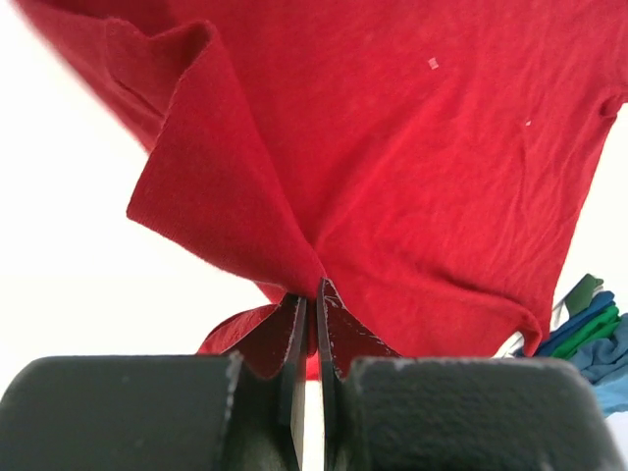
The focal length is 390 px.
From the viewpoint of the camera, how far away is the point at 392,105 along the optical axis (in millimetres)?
254

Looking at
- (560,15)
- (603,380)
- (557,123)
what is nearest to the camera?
(560,15)

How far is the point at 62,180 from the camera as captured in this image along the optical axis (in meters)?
0.182

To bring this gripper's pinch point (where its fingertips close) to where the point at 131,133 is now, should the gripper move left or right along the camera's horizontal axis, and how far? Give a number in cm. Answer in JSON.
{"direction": "left", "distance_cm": 8.3}

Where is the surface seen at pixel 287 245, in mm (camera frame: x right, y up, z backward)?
(-7, -2, -143)

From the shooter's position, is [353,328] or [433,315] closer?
[353,328]

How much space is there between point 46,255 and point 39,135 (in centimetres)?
6.2

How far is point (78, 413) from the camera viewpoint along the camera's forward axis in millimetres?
30

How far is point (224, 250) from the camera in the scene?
144 millimetres

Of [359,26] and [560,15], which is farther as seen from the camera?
[560,15]

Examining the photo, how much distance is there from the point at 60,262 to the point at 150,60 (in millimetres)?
114

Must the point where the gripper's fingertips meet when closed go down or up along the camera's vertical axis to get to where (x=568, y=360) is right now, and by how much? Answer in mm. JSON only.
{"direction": "down", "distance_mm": 164}

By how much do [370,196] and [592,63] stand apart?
0.237 m

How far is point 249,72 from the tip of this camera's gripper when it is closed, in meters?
0.120

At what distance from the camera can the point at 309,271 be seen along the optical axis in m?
0.142

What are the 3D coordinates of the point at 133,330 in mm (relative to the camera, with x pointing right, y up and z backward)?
(-110, -57, -244)

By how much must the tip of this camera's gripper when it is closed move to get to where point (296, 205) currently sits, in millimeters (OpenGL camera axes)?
(-5, 41, -109)

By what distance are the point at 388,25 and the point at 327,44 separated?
0.040 metres

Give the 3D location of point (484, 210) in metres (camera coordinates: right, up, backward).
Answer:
(0.170, 0.029, -0.361)

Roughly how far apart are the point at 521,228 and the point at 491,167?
0.122m

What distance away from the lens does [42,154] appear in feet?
0.569

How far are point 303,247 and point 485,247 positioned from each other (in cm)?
31.2

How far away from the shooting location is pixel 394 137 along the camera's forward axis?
27.4 cm

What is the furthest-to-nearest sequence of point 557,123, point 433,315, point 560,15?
point 433,315
point 557,123
point 560,15

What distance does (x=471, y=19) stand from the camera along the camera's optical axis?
24.1 centimetres

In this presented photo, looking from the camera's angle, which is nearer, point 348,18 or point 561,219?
point 348,18

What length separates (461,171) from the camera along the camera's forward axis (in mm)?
323
